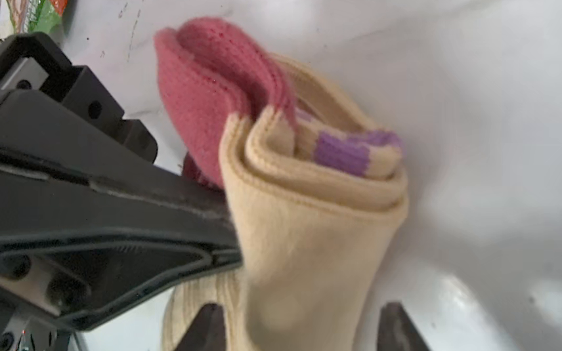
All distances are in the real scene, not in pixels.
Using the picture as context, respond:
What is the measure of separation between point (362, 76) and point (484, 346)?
69 mm

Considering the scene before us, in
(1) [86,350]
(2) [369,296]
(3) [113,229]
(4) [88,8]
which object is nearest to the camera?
(3) [113,229]

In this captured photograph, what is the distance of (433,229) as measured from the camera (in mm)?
117

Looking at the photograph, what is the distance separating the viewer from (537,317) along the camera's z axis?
10.2cm

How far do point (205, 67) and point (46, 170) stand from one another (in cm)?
5.5

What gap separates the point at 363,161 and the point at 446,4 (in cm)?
4.4

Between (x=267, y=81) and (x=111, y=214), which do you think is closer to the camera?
(x=267, y=81)

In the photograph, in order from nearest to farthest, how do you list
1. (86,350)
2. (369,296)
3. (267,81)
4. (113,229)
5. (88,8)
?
1. (267,81)
2. (113,229)
3. (369,296)
4. (88,8)
5. (86,350)

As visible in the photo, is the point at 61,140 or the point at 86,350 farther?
the point at 86,350

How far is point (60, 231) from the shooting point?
113 mm

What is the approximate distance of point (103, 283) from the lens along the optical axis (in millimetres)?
149

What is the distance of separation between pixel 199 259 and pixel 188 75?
0.05 m

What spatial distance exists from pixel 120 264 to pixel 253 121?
7.8cm

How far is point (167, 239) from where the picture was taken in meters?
0.12

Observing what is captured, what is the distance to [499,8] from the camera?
0.09 meters

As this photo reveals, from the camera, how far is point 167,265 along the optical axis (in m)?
0.13

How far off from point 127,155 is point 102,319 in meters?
0.06

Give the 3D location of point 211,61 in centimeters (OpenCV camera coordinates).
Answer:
(-1.6, -2.5, 9.8)

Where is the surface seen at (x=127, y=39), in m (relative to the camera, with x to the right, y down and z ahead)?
(-0.089, -0.075, 0.249)

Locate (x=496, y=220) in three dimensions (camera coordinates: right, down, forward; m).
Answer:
(0.050, 0.009, 0.104)

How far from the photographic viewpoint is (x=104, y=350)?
0.991 ft

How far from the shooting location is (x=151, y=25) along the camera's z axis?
0.737 feet

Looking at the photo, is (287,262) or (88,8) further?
(88,8)
